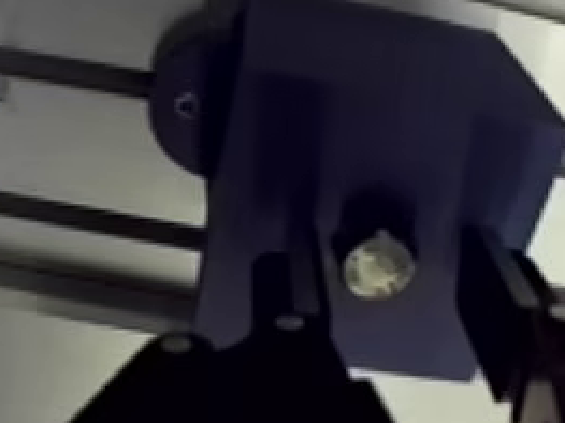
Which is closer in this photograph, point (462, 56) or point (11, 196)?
point (462, 56)

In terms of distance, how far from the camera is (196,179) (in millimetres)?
257

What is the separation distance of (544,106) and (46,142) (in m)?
0.150

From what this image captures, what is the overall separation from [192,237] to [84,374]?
6.5cm

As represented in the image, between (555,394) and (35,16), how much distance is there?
0.182 metres

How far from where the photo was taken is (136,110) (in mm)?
246

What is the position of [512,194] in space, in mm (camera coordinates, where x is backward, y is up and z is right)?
(-179, 4, 51)

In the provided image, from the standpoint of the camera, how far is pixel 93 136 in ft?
0.820

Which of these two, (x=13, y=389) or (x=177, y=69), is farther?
(x=13, y=389)

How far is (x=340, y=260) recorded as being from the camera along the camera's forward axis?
0.183 m

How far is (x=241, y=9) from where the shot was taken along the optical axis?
0.723 ft

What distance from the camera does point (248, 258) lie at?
0.610 ft

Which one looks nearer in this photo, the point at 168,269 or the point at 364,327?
the point at 364,327

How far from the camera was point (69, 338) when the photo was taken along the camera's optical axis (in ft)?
0.908

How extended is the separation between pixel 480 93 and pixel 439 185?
0.024 metres

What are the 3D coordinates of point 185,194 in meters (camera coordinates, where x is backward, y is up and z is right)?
(-0.260, 0.005, -0.031)

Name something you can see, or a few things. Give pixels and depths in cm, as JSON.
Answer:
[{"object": "blue block", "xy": [383, 123], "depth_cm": 17.2}]

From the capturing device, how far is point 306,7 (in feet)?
0.694
